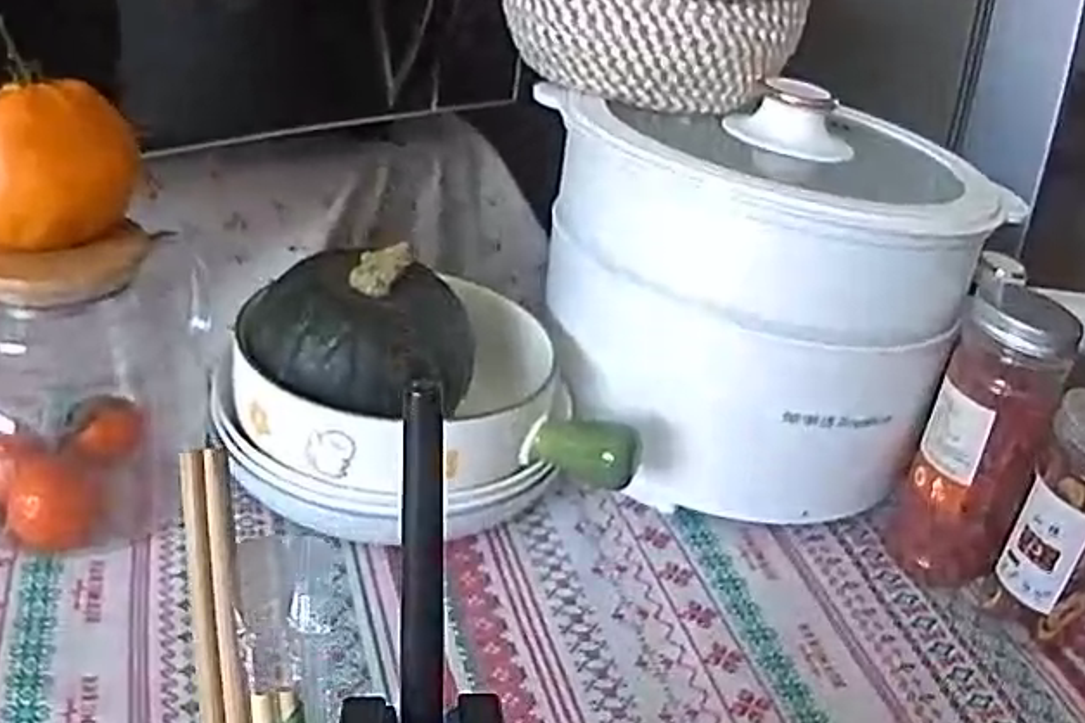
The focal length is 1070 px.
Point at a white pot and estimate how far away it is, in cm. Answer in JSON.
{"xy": [758, 426], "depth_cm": 48.3}
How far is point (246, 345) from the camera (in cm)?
47.8
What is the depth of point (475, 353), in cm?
51.4
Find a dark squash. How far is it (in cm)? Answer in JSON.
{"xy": [345, 326], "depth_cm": 45.7}
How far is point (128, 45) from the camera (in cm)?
52.6
